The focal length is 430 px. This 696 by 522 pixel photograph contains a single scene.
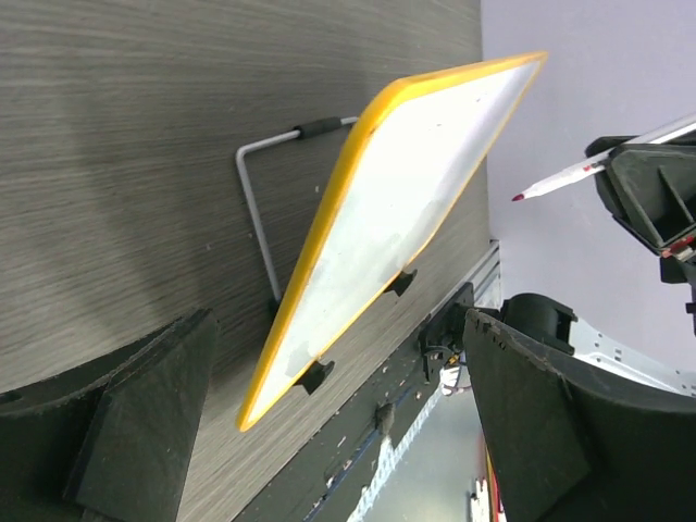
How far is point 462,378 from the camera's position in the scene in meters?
0.649

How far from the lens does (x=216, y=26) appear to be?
24.5 cm

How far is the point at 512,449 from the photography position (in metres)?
0.107

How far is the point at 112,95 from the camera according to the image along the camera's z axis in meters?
0.196

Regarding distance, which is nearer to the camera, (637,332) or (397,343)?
(397,343)

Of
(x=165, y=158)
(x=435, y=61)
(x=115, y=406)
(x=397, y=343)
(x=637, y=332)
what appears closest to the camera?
(x=115, y=406)

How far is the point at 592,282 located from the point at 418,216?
62.0 centimetres

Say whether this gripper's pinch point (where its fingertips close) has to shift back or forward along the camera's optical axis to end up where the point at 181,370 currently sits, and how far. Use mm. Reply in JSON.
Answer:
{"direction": "back", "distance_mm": 37}

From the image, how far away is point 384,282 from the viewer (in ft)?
1.161

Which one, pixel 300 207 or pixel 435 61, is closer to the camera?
pixel 300 207

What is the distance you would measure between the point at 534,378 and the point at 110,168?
19.6cm

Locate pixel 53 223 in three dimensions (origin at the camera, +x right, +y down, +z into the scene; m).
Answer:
(-0.124, -0.017, 0.177)

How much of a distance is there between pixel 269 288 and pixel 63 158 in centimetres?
14.5

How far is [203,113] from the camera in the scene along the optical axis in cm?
24.0

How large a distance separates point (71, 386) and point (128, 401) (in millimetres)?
11

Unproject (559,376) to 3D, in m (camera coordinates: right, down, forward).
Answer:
(0.043, 0.023, 0.087)

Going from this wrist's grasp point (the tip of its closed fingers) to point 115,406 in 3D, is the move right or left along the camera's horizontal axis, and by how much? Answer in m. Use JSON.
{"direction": "left", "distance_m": 0.040}

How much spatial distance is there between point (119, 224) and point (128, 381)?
14.1cm

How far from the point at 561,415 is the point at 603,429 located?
1.3 centimetres

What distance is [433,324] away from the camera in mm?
539

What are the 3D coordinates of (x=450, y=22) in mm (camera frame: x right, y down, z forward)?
(138, -328, 575)

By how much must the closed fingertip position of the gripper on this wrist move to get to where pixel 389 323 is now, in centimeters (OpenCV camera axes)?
(4.6, 4.5, 30.4)

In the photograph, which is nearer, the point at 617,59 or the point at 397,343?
the point at 397,343

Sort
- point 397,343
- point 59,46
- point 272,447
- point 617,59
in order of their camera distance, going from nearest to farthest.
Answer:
point 59,46 → point 272,447 → point 397,343 → point 617,59

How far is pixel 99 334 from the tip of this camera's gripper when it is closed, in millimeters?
122

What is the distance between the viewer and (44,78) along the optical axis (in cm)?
17.2

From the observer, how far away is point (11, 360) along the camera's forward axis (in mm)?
166
